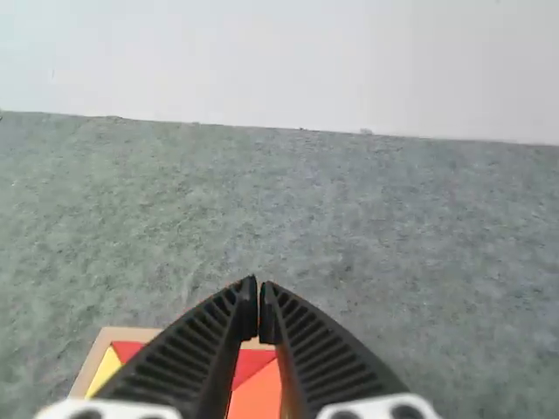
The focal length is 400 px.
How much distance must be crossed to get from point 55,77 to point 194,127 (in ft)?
0.631

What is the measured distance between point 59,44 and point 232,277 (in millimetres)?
362

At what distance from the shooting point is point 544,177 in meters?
0.353

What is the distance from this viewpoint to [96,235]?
0.320m

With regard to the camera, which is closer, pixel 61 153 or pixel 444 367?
pixel 444 367

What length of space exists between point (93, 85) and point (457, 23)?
405 millimetres

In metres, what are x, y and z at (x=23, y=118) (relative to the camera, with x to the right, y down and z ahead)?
(-0.300, -0.103, 0.475)

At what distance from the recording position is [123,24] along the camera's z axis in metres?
0.427

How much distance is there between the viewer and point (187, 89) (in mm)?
464

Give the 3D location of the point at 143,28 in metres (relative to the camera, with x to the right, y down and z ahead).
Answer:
(-0.140, -0.189, 0.426)

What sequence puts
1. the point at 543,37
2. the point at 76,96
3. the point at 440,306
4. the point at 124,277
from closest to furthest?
1. the point at 440,306
2. the point at 124,277
3. the point at 543,37
4. the point at 76,96

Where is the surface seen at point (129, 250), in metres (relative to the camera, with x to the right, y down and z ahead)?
(-0.111, 0.035, 0.304)

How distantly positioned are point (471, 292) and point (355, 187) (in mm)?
130

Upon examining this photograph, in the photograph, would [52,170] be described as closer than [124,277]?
No

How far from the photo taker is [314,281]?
274mm

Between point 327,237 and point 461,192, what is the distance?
0.429 feet

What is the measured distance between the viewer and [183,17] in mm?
412

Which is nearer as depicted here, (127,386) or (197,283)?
(127,386)

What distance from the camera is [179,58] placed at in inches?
17.36

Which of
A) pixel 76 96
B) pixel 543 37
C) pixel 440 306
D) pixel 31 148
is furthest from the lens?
pixel 76 96

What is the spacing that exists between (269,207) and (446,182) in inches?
6.28

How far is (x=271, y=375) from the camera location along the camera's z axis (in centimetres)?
20.9

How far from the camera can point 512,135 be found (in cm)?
43.8
